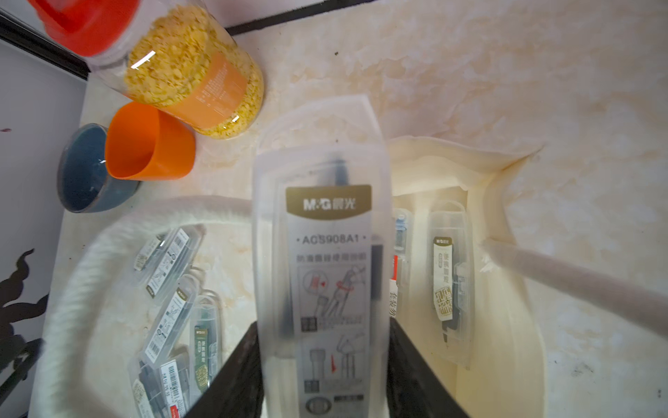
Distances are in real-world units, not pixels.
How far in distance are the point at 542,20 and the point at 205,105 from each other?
1.356 feet

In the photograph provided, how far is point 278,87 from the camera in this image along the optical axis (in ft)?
1.234

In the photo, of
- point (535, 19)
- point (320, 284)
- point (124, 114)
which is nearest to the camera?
point (320, 284)

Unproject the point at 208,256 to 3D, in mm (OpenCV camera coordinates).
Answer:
(-188, 82, 374)

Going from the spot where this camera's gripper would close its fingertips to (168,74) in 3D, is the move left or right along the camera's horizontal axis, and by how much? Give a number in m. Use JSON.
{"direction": "left", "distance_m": 0.172}

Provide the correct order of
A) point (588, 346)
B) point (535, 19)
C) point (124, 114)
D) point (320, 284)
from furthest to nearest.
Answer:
1. point (124, 114)
2. point (535, 19)
3. point (588, 346)
4. point (320, 284)

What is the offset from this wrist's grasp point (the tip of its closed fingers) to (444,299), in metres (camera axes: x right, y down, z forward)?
(0.124, 0.045, 0.152)

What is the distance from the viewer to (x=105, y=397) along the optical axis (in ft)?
1.313

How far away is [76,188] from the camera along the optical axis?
421mm

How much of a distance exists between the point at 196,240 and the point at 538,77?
0.495 meters

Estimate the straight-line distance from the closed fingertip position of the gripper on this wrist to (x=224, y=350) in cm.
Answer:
32.4

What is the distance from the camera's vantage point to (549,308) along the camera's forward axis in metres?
0.231

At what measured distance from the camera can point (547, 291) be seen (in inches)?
9.19

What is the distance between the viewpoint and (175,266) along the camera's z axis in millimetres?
369

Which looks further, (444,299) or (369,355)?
(444,299)

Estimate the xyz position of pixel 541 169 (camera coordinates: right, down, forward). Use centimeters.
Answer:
(23.0, -3.2, 24.9)

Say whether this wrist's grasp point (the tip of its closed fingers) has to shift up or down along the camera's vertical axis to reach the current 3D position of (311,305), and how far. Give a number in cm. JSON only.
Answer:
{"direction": "up", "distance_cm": 2.3}

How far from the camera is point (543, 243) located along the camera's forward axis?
0.787ft

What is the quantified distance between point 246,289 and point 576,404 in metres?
0.373

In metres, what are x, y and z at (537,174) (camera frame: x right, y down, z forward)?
(0.227, -0.027, 0.250)

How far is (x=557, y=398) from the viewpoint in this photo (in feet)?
0.722

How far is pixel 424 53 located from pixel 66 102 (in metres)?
0.774

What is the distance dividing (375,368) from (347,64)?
359 millimetres

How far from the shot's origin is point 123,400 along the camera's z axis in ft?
1.271

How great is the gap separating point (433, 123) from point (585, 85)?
15.0 centimetres

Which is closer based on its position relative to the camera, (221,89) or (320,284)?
(320,284)

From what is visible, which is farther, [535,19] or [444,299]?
[535,19]
